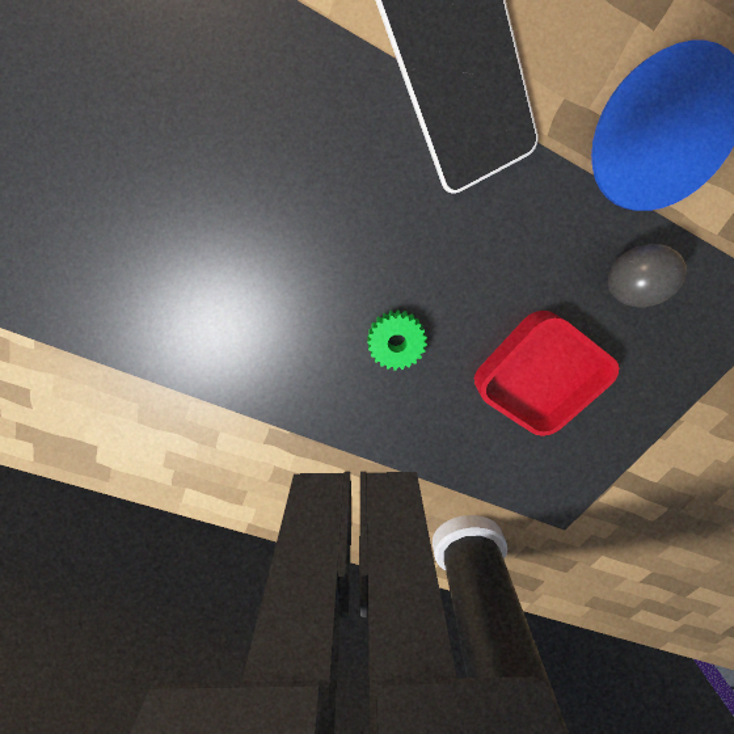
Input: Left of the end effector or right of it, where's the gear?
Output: For the gear, it's right.
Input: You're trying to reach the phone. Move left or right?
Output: Right, no doubt.
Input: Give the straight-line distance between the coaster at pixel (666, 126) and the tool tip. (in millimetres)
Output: Around 335 mm to the coaster.
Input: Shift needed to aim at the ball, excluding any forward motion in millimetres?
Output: 211 mm right and 18 mm up, roughly.
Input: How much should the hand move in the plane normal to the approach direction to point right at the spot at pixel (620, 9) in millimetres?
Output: Jog 170 mm right and 179 mm up.
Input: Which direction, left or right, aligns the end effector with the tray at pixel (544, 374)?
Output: Right, as far as I can tell.
